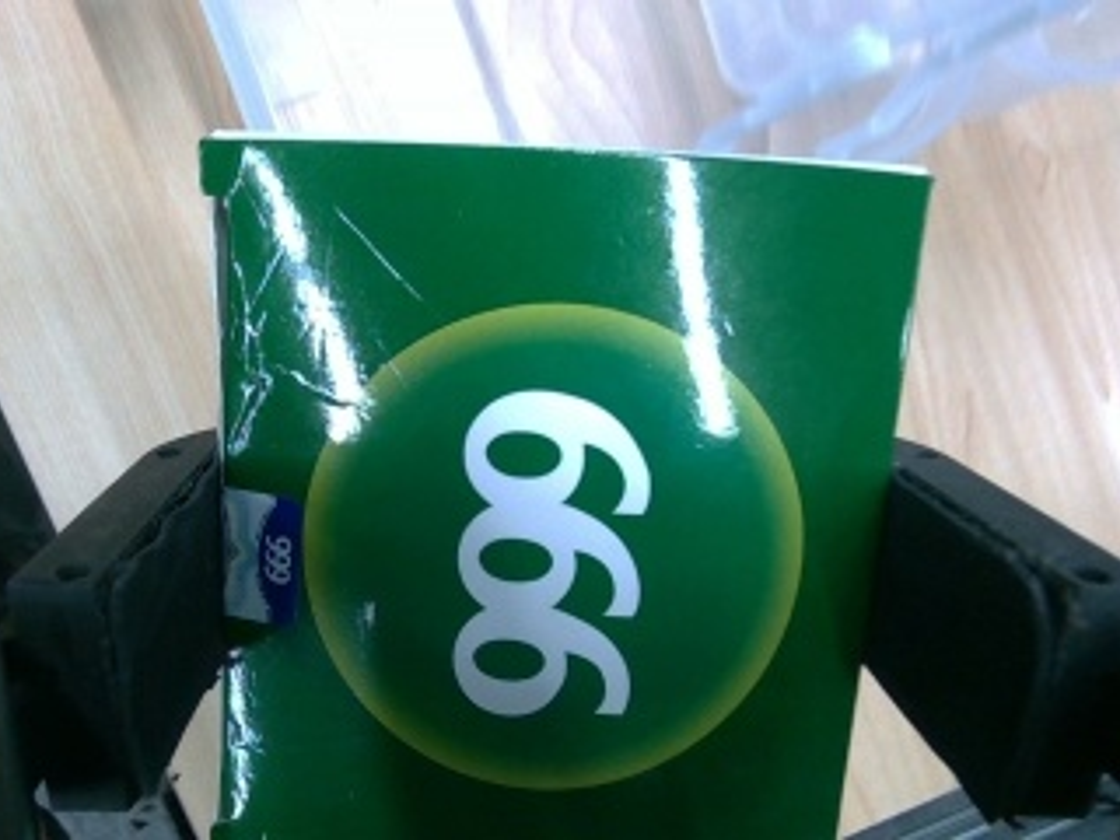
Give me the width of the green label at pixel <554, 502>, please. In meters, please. 0.053
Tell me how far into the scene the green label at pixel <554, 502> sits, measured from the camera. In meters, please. 0.082
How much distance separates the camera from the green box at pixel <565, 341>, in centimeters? 7.9
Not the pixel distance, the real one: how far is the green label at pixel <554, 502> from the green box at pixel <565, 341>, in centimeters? 1.7
